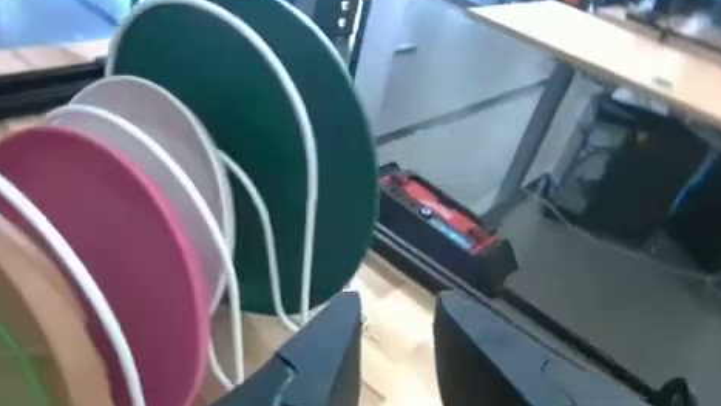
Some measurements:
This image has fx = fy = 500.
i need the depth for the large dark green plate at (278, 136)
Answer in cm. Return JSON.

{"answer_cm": 32}

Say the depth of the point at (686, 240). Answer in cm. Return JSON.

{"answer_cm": 224}

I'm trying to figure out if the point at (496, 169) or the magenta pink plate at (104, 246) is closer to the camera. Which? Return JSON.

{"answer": "magenta pink plate at (104, 246)"}

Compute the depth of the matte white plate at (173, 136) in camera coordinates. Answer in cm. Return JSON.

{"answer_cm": 31}

